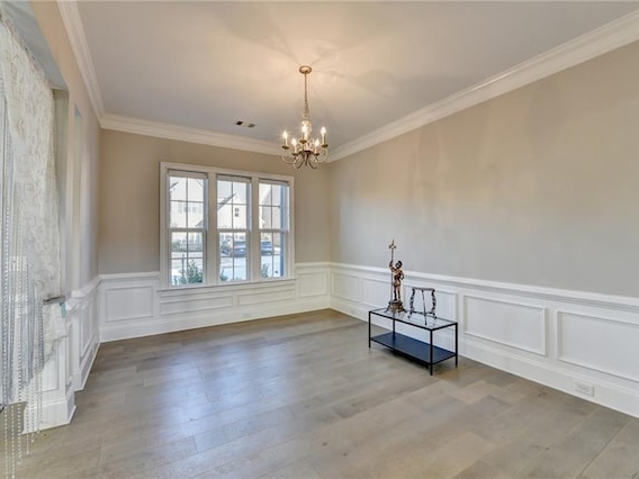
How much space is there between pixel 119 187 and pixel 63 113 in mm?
2072

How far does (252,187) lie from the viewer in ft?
17.6

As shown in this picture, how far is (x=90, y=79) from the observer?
3294 millimetres

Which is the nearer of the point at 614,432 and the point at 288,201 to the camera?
the point at 614,432

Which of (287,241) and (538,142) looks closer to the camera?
(538,142)

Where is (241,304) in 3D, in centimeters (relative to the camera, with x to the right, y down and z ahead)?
(-129, 108, 528)

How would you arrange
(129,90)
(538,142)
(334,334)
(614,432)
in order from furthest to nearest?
(334,334) > (129,90) > (538,142) > (614,432)

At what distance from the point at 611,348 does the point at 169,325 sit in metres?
5.14

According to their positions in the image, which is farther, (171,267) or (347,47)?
(171,267)

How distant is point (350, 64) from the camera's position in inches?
119

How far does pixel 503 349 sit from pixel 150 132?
5.32 m

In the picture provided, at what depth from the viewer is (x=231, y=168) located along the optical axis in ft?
17.1

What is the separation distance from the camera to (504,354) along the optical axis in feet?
10.6

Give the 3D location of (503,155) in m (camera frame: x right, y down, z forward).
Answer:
(1.93, -0.88, 3.23)

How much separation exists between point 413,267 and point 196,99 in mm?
3479

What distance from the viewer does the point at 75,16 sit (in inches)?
96.2

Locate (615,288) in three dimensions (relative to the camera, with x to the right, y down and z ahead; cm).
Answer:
(243, 40, 248)

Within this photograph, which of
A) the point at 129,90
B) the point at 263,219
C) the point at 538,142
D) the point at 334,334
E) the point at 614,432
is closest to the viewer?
the point at 614,432

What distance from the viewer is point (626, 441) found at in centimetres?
209

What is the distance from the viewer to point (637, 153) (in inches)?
92.9

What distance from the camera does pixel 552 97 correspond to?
2.83 meters

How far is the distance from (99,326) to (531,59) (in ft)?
19.0

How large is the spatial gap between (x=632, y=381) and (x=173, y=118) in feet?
18.5
